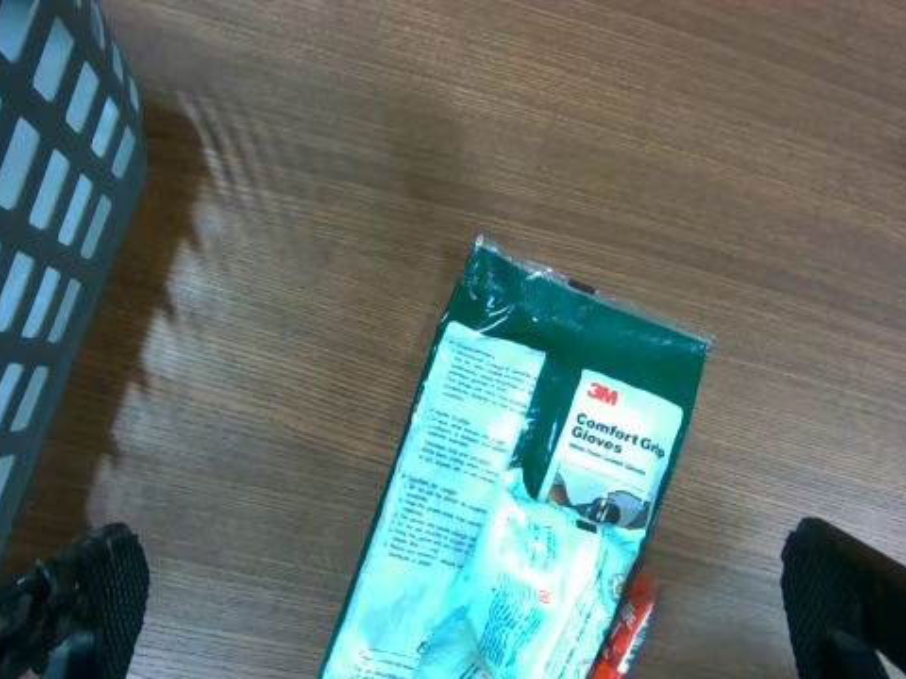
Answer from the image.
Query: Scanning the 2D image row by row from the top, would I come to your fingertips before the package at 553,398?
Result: no
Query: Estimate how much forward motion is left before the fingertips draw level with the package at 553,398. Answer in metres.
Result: 0.186 metres
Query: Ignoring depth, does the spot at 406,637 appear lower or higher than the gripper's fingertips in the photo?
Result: lower
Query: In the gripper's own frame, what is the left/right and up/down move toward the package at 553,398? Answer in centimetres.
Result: right: 4.3 centimetres, then down: 8.5 centimetres
